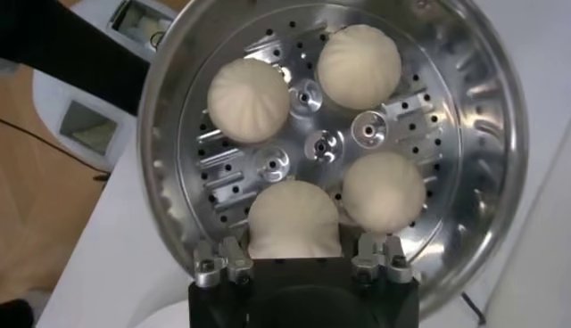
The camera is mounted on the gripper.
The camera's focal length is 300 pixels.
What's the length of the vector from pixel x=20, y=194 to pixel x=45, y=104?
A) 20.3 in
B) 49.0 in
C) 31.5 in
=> A) 20.3 in
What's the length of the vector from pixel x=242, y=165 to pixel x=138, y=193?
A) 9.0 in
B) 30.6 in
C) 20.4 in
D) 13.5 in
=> A) 9.0 in
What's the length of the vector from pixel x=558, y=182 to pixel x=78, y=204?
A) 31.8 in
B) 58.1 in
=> B) 58.1 in
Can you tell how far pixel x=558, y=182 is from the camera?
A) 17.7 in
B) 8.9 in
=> A) 17.7 in
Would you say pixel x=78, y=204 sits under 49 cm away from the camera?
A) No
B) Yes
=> A) No
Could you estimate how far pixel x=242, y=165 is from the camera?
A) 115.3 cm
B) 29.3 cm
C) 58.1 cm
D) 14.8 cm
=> B) 29.3 cm
